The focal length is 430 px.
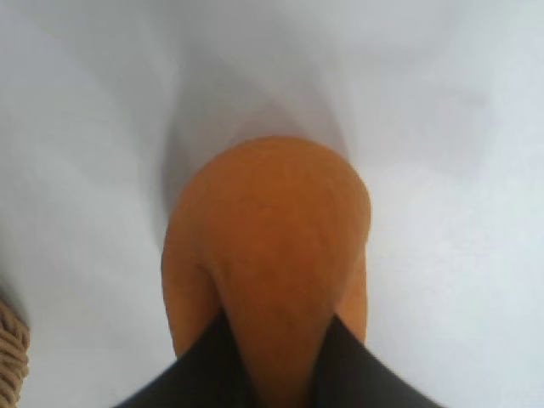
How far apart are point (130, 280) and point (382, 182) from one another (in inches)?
4.32

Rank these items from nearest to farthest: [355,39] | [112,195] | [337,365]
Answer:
[337,365]
[355,39]
[112,195]

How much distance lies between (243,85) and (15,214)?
0.11 meters

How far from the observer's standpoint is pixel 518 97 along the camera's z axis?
119 mm

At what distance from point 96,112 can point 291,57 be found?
2.57 inches

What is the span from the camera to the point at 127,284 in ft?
0.59

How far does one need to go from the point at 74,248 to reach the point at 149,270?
31 millimetres

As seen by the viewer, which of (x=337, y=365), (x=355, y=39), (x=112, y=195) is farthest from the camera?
(x=112, y=195)

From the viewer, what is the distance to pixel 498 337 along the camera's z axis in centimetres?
16.6

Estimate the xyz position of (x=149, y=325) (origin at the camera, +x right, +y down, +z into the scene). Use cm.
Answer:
(-5.8, 5.6, 19.3)

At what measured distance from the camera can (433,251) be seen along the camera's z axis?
0.15 meters

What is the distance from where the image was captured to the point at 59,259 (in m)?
0.18

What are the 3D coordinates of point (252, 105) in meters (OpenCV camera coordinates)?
(-0.008, -0.028, 0.128)

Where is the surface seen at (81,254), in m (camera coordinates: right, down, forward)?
(-0.080, 0.022, 0.174)

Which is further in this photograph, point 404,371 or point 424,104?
point 404,371

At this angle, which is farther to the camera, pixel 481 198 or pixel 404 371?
pixel 404 371

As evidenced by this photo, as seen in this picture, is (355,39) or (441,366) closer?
(355,39)

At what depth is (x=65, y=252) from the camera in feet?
0.57

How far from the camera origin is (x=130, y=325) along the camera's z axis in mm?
195

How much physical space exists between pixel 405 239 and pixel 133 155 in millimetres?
96

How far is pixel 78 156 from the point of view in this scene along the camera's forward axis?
148mm

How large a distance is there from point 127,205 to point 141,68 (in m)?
0.05

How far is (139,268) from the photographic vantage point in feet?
0.57
